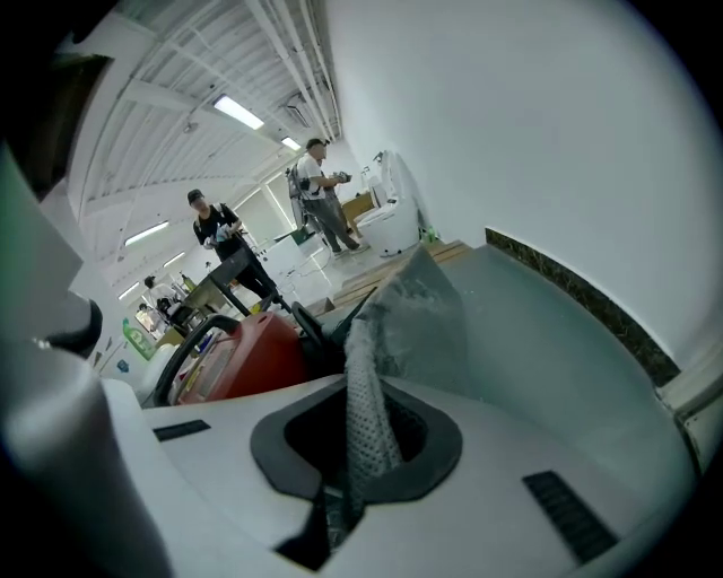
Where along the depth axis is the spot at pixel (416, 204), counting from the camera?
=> Roughly 1.61 m from the viewpoint.
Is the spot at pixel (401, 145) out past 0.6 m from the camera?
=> Yep.
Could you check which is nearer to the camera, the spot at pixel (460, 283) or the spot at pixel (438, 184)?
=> Looks like the spot at pixel (460, 283).
